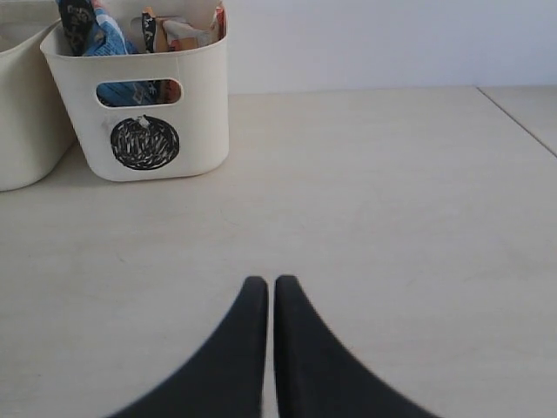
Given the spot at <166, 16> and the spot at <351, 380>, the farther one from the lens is the spot at <166, 16>.
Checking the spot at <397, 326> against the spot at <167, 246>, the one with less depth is the spot at <397, 326>.
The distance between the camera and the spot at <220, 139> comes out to 47.3 centimeters.
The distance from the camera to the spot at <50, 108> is 47.5 centimeters.
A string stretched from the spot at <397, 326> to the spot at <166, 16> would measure 49.6 centimeters.
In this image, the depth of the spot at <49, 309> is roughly 33.2 centimeters.
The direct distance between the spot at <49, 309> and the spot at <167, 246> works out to 10.3 centimeters.
